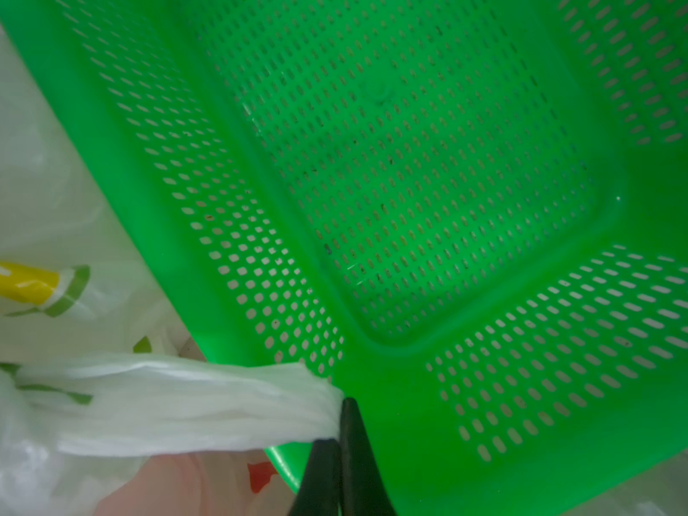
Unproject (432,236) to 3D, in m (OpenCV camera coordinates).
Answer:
(0.060, -0.014, 0.199)

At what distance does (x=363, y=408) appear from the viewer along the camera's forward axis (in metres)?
0.161

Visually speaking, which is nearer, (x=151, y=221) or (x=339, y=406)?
(x=339, y=406)

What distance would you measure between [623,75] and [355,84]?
15.3cm

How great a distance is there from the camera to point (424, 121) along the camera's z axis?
0.632 ft

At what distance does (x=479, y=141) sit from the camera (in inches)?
7.57

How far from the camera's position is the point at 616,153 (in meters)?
0.184

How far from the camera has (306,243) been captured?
19.8 cm

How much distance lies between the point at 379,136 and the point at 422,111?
32 mm

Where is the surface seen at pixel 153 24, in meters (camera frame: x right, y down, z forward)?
(-0.118, -0.135, 0.171)

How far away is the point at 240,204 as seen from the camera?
0.521ft

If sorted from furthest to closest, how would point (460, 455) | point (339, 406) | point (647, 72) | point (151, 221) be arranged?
1. point (647, 72)
2. point (460, 455)
3. point (151, 221)
4. point (339, 406)

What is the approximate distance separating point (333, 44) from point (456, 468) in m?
0.235

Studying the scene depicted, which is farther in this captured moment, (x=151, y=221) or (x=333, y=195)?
(x=333, y=195)

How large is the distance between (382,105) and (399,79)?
0.019 m

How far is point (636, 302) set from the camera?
15.1 centimetres

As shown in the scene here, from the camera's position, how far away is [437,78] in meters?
0.190
